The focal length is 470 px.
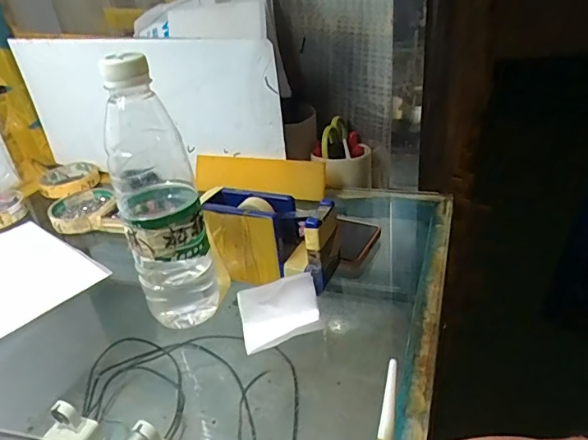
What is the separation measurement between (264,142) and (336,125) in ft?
0.355

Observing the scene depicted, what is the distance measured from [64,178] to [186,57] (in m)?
0.334

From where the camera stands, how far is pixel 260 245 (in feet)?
1.407

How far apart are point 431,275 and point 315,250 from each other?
124 mm

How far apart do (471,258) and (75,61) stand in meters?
1.189

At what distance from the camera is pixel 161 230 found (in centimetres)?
35.9

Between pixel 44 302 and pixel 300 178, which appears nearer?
pixel 44 302

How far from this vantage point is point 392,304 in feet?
2.189

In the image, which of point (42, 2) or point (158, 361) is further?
point (42, 2)

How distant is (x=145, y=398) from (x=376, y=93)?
19.48 inches

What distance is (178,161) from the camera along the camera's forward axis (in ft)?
1.275

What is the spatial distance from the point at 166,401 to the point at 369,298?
309 millimetres

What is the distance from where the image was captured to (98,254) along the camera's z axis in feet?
1.992

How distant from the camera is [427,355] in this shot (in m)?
0.364

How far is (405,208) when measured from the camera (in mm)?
591

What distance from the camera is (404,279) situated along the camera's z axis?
66.9 cm

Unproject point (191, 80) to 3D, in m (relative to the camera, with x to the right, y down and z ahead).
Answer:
(-0.131, -0.179, 0.597)

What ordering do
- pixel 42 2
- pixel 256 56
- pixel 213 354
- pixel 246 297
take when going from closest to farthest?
pixel 246 297
pixel 256 56
pixel 213 354
pixel 42 2

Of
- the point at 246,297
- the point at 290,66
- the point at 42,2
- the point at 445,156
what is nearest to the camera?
the point at 246,297

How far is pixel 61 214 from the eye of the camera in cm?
63.1

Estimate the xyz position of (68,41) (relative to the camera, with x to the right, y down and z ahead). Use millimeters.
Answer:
(-312, -247, 646)

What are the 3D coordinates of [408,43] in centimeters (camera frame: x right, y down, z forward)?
(13.0, -20.1, 53.1)

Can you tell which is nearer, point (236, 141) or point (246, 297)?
point (246, 297)
